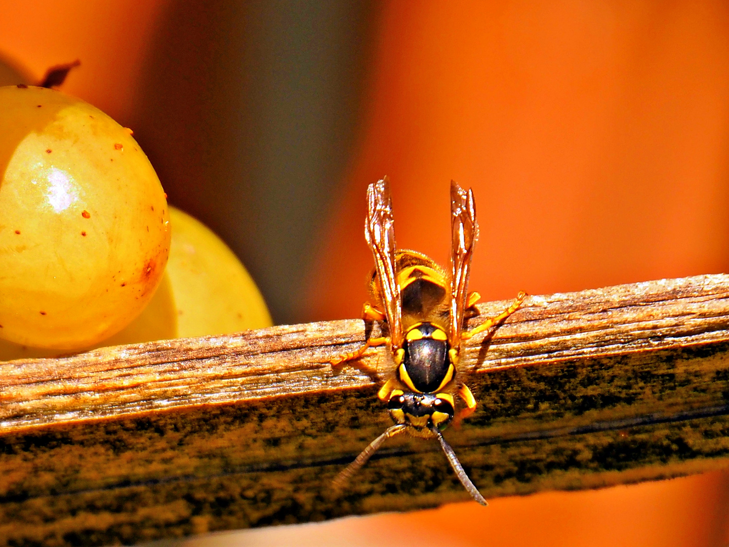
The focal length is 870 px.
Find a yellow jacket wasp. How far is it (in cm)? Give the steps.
Position in the image: (422, 325)
Edges: (451, 182), (480, 503)
Apparent size = sqrt((480 - 451)^2 + (503 - 182)^2) = 322 px
Actual size: about 1.7 cm
Distance from the camera = focal length * actual size / apparent size = 870 * 1.7 / 322 = 4.6 cm
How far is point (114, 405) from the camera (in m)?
0.037
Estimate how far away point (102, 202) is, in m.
0.037
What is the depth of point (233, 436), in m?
0.038
